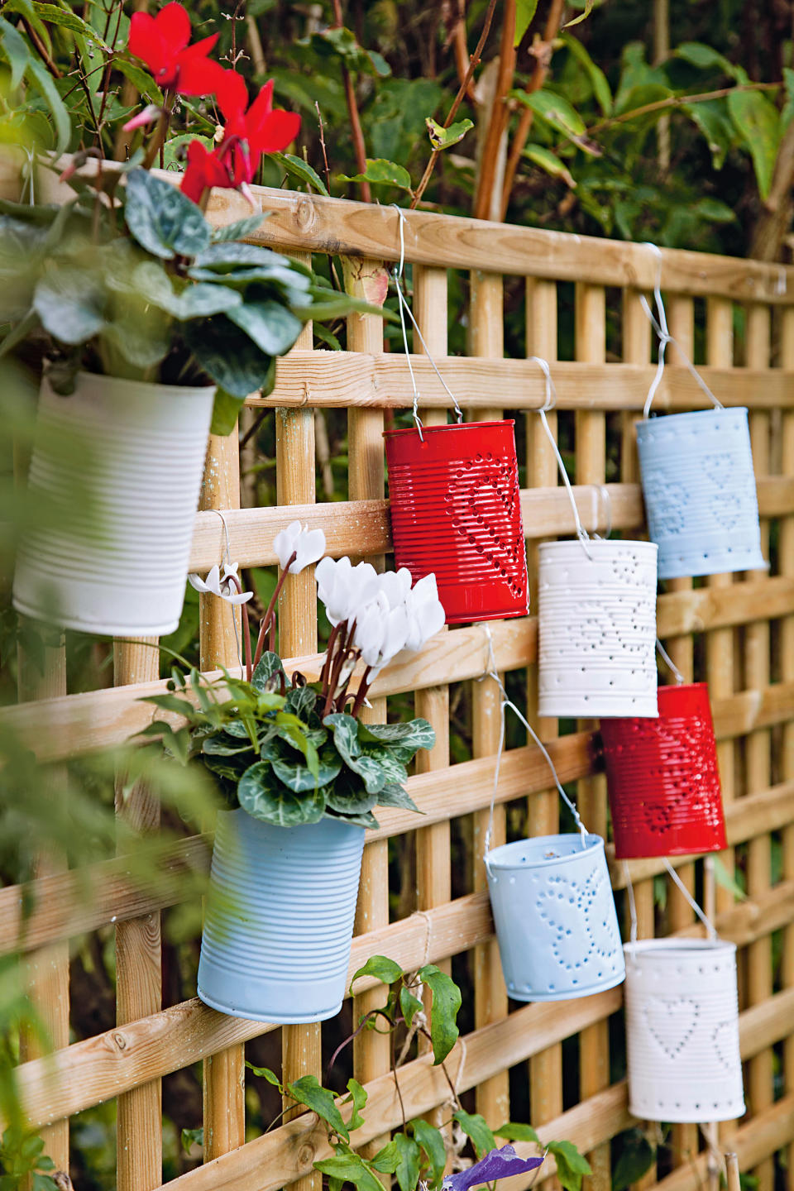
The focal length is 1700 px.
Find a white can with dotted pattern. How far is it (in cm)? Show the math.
Position in the image: (682, 1029)
Endpoints: (677, 939), (690, 1122)
Size in the image = √((690 − 677)² + (1122 − 939)²) = 183 px
Real size ≈ 12.1 cm
Distance from the camera = focal length × real size ÷ size in the image = 1700 × 12.1 ÷ 183 = 112.4 cm
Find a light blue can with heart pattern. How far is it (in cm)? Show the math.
Position in the image: (700, 492)
Endpoints: (688, 413), (713, 574)
Size in the image = √((713 − 688)² + (574 − 413)²) = 163 px
Real size ≈ 10.6 cm
Distance from the camera = focal length × real size ÷ size in the image = 1700 × 10.6 ÷ 163 = 110.6 cm
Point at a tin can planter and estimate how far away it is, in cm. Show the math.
Position in the image: (118, 506)
Endpoints: (89, 630), (137, 382)
Size in the image = √((137 − 89)² + (630 − 382)²) = 253 px
Real size ≈ 11.2 cm
Distance from the camera = focal length × real size ÷ size in the image = 1700 × 11.2 ÷ 253 = 75.3 cm
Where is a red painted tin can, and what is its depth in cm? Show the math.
Position in the image: (460, 516)
Endpoints: (436, 428), (488, 619)
Size in the image = √((488 − 436)² + (619 − 428)²) = 198 px
Real size ≈ 11.0 cm
Distance from the camera = focal length × real size ÷ size in the image = 1700 × 11.0 ÷ 198 = 94.4 cm
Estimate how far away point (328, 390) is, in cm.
95.1
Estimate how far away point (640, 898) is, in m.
1.201
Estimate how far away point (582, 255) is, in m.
1.118
